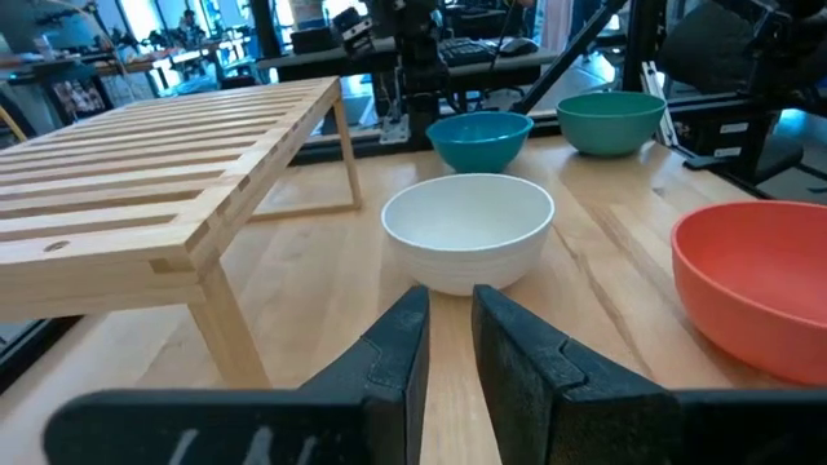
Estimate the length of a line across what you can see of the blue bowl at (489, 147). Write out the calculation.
Real span ~ 12.4 cm
Edge pixels: (432, 142), (523, 142)
Apparent span = 523 - 432 = 91 px
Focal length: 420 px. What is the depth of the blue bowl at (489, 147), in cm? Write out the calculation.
Depth = focal length * real span / apparent span = 420 * 12.4 / 91 = 57.2 cm
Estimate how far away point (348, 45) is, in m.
0.54
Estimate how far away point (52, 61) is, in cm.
299.2
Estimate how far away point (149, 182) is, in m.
0.22
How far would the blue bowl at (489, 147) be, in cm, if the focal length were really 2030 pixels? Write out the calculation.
Depth = focal length * real span / apparent span = 2030 * 12.4 / 91 = 276.6 cm
